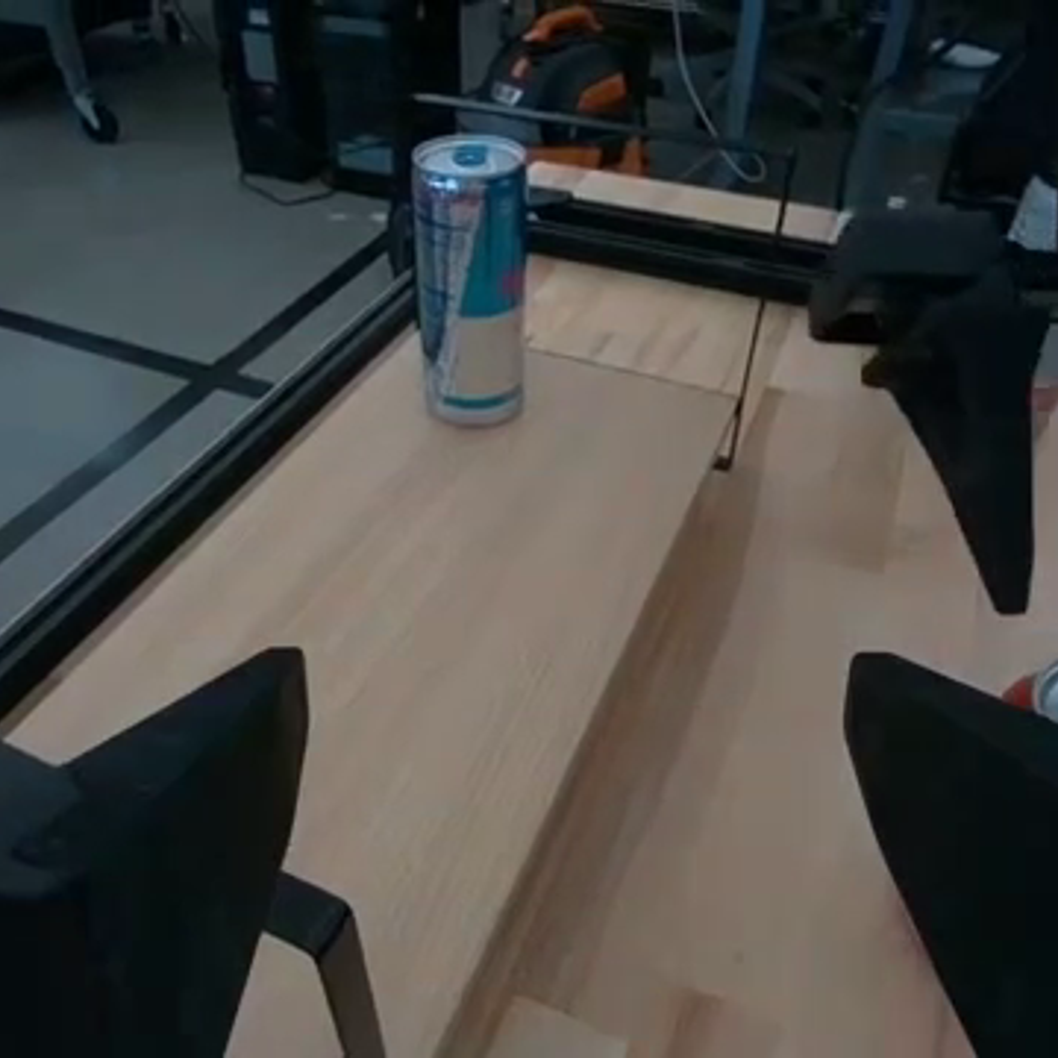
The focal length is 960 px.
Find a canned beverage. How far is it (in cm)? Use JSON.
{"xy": [465, 166], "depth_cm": 43.3}
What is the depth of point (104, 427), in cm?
212.8
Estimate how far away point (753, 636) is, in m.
0.457
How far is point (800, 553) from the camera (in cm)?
50.0
